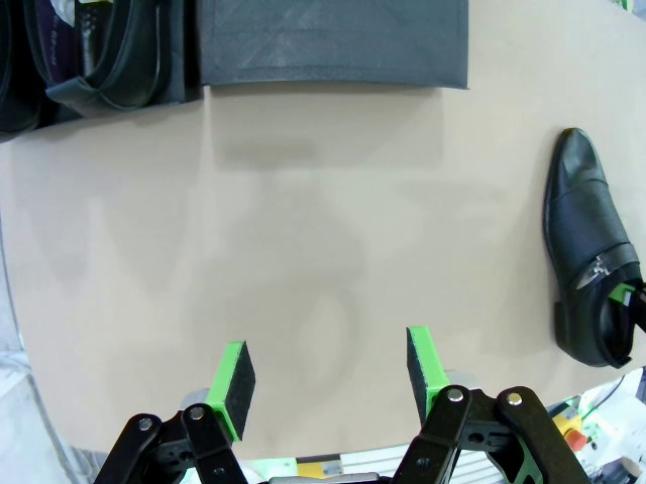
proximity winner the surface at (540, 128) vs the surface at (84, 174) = surface at (84, 174)
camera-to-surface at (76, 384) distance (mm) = 330
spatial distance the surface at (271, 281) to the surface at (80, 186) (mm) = 213
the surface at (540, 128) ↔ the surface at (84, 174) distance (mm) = 483
